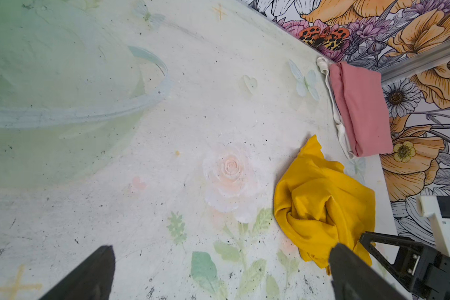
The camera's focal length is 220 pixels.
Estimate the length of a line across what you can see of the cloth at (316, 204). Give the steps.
Physical span: about 20.8 cm
Endpoints: (284, 173), (369, 255)
Apparent span = sqrt((369 - 284)^2 + (255 - 173)^2) = 118 px
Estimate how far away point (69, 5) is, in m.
0.254
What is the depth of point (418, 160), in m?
0.657
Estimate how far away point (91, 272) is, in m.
0.079
